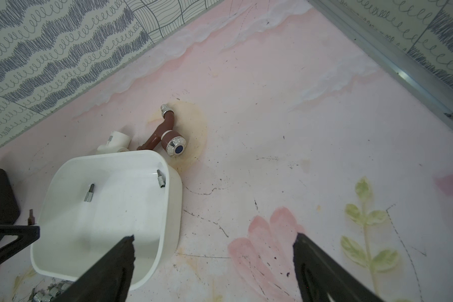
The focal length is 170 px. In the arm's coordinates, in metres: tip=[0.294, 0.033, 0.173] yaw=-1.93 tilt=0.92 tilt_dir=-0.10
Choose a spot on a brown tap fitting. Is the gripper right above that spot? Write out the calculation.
Brown tap fitting: pixel (174, 143)
Where the gripper would land: (249, 234)
Gap right in the image ≈ -0.108 m
Gap up in the image ≈ 0.127 m
Image right, in the arm's axes = (cos(yaw), sin(yaw)) = (cos(-1.93), sin(-1.93)) = (-0.352, -0.936)
Image up, in the arm's axes = (-sin(yaw), cos(yaw)) = (0.936, -0.352)
Move = gap right * image right + gap up * image up = -0.108 * (-0.352, -0.936) + 0.127 * (0.936, -0.352) = (0.157, 0.056) m
Target = tip + move = (0.294, 0.033) + (0.157, 0.056) = (0.451, 0.089) m
Distance to move = sqrt(0.157^2 + 0.056^2) = 0.167 m
Lined up (within 0.02 m)? 0.167 >= 0.02, so no
